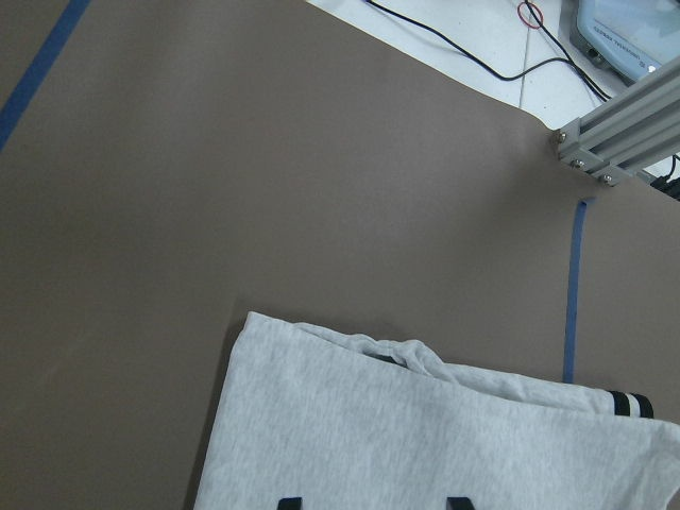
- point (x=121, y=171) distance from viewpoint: 11 in
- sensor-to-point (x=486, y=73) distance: 23 in
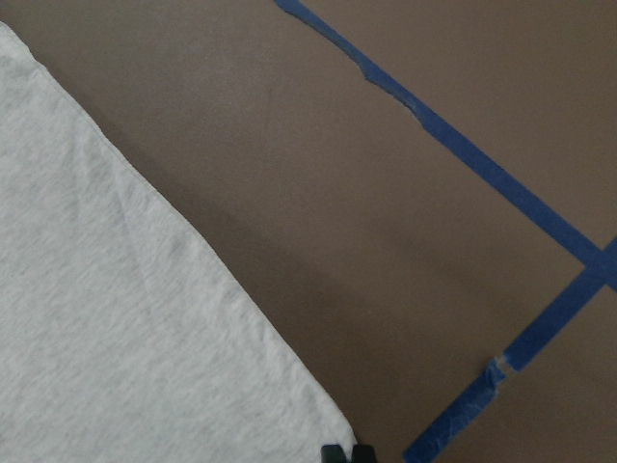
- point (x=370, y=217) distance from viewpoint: 8 in
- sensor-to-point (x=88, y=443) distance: 8 in
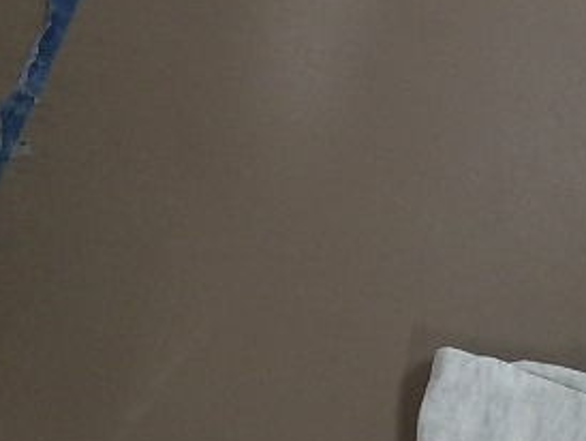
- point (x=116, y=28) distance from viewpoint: 14 in
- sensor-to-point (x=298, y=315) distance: 13 in
